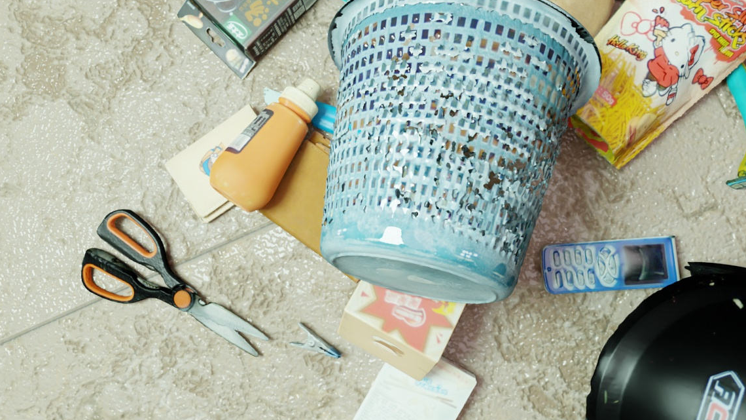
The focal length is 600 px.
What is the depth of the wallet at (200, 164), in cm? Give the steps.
Opposite edges: (170, 176), (257, 114)
True size ≈ 11.4 cm
Size in the image = √((257 - 170)² + (176 - 114)²) = 107 px
Depth = focal length · true size / size in the image = 600 · 11.4 / 107 = 63.9 cm
